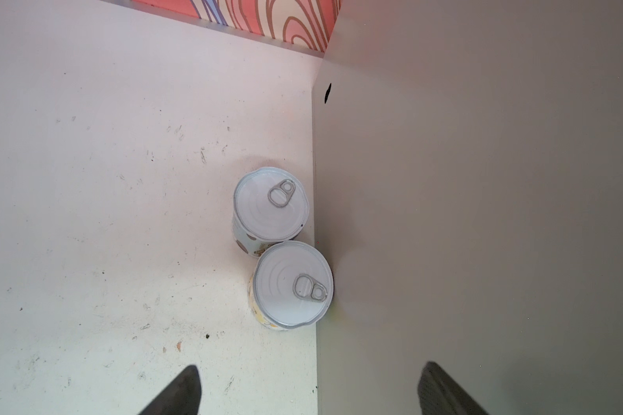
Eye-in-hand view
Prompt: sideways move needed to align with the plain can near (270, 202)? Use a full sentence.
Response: Centering the tool tip on the plain can near (270, 202) calls for a sideways translation of 0.034 meters to the left.

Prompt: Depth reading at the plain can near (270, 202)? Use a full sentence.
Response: Measured from the camera, the plain can near (270, 202) is 0.258 meters away.

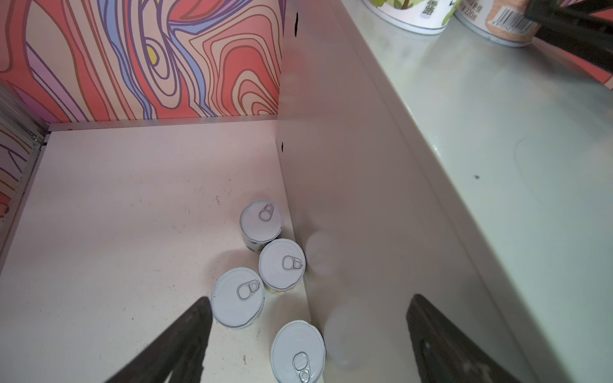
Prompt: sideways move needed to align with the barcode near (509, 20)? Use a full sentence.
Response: Centering the tool tip on the barcode near (509, 20) calls for a sideways translation of 0.161 meters to the right.

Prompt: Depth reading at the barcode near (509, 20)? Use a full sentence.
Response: Measured from the camera, the barcode near (509, 20) is 0.168 meters away.

